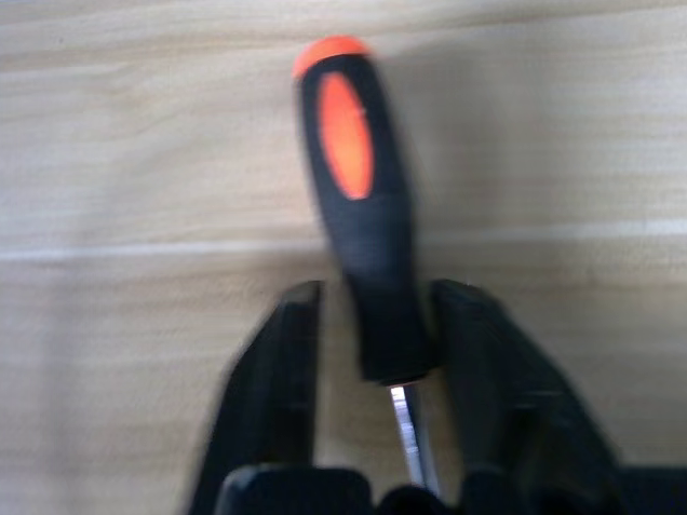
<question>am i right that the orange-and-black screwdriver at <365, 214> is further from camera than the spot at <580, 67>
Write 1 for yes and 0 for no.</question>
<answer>0</answer>
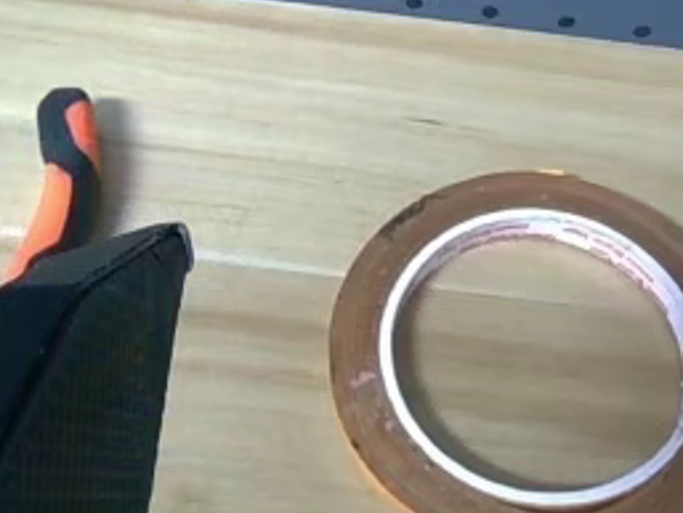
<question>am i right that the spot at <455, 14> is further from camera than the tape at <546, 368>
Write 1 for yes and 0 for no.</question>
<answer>1</answer>
